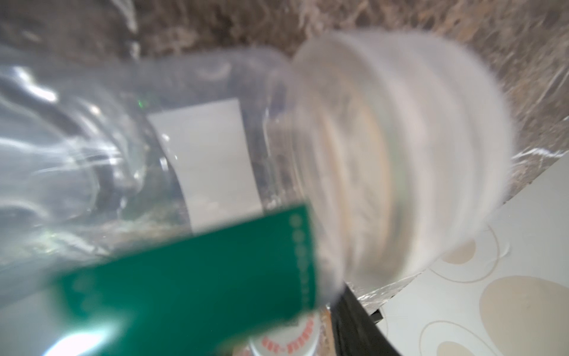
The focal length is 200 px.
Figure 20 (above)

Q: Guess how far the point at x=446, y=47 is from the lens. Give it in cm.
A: 7 centimetres
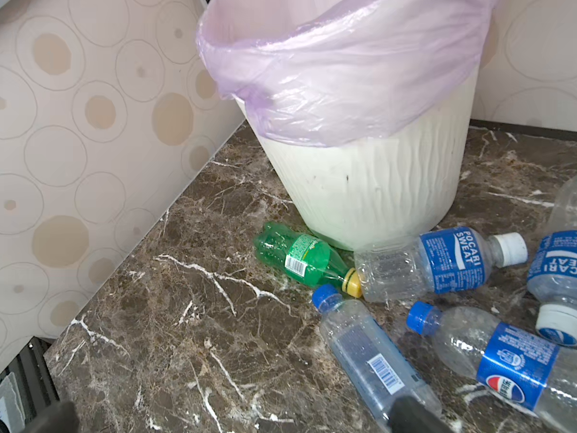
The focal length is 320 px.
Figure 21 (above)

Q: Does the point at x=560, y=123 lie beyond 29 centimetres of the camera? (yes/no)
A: yes
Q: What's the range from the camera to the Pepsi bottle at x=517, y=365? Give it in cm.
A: 29 centimetres
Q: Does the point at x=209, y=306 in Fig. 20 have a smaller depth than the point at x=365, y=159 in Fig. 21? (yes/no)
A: yes
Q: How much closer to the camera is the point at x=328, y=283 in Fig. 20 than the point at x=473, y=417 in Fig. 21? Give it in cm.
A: 24 centimetres
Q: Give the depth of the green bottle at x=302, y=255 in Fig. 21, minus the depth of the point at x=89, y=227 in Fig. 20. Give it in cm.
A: 36 centimetres
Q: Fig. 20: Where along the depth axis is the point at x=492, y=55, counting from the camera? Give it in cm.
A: 8 centimetres
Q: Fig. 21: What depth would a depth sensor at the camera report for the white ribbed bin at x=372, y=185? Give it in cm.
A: 35 centimetres
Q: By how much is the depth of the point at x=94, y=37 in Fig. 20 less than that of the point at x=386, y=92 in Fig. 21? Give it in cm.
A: 22 centimetres
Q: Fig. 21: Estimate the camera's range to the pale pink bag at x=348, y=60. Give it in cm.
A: 24 centimetres
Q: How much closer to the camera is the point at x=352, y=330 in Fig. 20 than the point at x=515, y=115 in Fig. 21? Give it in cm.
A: 47 centimetres
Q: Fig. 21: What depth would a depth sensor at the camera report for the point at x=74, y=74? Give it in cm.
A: 52 centimetres
